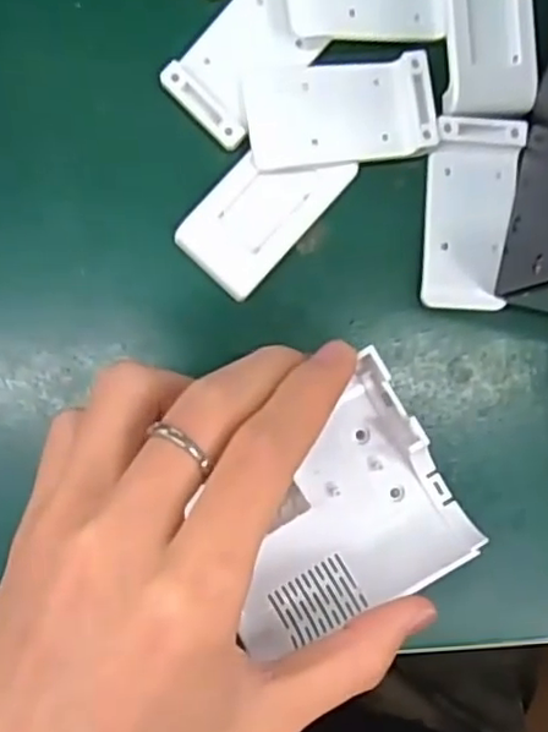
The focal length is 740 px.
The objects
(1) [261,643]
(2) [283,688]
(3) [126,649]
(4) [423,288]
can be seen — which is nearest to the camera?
(3) [126,649]

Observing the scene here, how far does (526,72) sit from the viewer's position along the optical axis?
0.240 metres

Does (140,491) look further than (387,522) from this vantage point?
No

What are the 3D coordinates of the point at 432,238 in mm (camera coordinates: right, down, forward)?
(49, -38, 240)

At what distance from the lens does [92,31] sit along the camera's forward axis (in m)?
0.235

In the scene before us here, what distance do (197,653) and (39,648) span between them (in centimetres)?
3.9

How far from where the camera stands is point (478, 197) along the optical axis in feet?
0.795

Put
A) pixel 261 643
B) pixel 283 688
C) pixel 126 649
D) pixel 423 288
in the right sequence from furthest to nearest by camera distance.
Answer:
pixel 423 288, pixel 261 643, pixel 283 688, pixel 126 649

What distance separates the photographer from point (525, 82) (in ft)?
0.790

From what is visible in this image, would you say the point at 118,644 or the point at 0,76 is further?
the point at 0,76

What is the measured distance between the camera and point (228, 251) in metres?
0.229

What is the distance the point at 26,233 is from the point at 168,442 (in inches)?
3.54

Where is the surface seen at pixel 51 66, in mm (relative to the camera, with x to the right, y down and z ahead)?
(-66, -86, 234)

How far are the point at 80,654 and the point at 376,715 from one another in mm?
239

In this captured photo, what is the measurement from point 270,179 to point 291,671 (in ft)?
0.472

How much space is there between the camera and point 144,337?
23.3 cm

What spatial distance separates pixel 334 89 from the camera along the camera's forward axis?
0.237 metres

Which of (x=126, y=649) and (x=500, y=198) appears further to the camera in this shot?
(x=500, y=198)

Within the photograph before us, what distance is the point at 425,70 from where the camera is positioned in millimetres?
237

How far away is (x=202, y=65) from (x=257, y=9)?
23 millimetres

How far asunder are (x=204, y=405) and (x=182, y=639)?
58 millimetres

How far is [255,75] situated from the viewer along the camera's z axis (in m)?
0.233

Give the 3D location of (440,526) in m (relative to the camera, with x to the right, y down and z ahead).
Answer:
(0.050, 0.049, 0.219)
